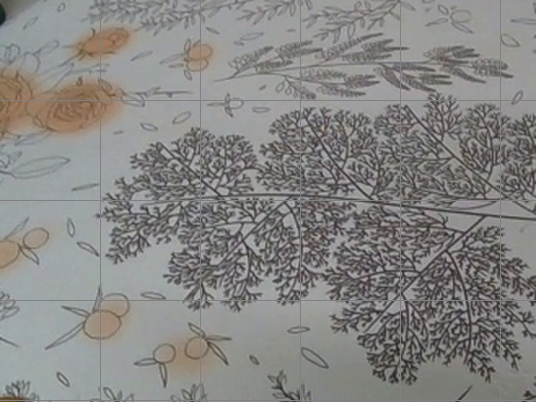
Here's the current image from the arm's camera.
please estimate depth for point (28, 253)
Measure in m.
0.214 meters

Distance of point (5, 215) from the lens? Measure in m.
0.226 meters

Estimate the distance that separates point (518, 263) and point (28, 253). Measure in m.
0.153 meters

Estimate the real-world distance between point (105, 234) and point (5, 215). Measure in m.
0.039 meters

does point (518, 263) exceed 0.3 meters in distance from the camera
no

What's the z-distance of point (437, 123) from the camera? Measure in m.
0.217 meters

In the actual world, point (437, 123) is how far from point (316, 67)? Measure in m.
0.055 meters

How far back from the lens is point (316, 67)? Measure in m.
0.246 meters

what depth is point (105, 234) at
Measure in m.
0.213 meters

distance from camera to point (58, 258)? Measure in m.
0.211 meters

